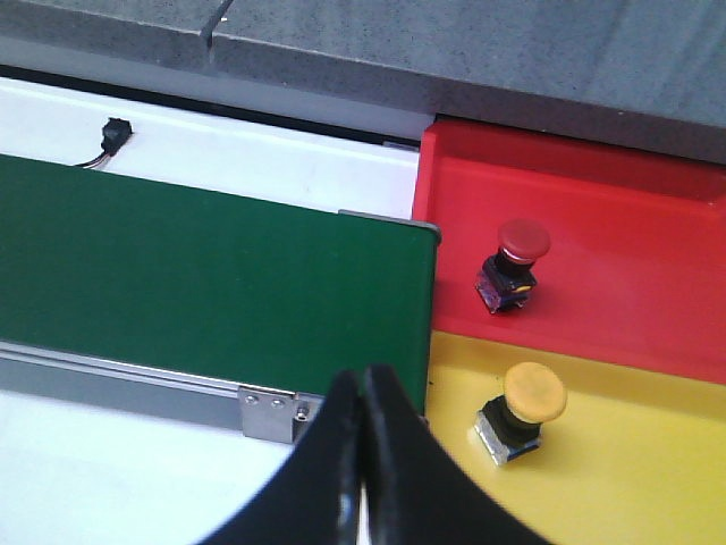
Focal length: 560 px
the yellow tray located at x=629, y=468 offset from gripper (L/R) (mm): right 181
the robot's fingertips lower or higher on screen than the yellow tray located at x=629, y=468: higher
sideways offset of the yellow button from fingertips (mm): right 101
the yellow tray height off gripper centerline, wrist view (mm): down 200
